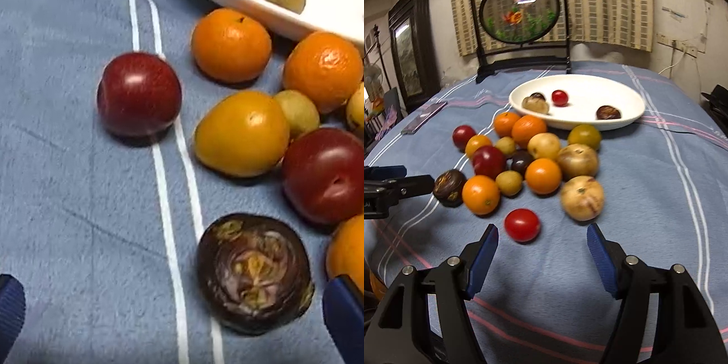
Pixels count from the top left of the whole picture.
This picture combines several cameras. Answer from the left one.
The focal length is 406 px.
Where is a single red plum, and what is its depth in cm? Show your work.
Position in the image: (140, 94)
Opposite edges: (139, 51), (139, 139)
Size in pixels = 139 - 51 = 88 px
Real size ~ 3.9 cm
Depth = focal length * real size / size in pixels = 406 * 3.9 / 88 = 18.0 cm
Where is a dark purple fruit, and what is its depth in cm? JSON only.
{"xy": [255, 274], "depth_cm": 13.3}
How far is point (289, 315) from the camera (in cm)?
13.4
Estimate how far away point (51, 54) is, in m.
0.21
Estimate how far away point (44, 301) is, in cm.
13.8
